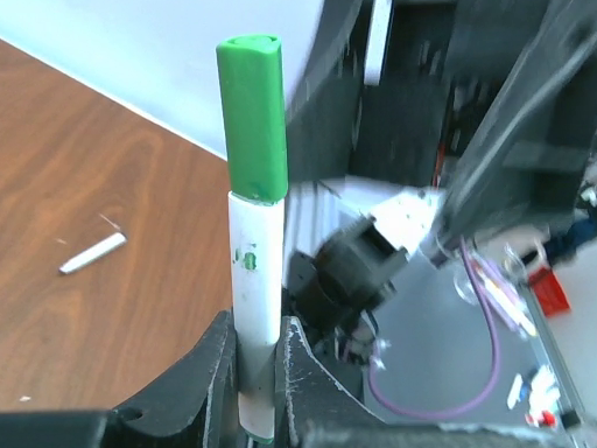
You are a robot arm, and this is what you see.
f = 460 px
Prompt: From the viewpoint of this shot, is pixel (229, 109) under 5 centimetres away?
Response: Nope.

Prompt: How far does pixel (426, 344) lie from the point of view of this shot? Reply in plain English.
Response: 64.6 centimetres.

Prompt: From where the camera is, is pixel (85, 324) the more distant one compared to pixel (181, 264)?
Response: Nope.

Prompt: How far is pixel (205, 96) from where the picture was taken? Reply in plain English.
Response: 70.5 centimetres.

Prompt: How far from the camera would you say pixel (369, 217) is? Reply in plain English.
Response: It's about 48.4 centimetres away.

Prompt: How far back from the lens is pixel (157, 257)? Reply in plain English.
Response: It's about 50.0 centimetres away.

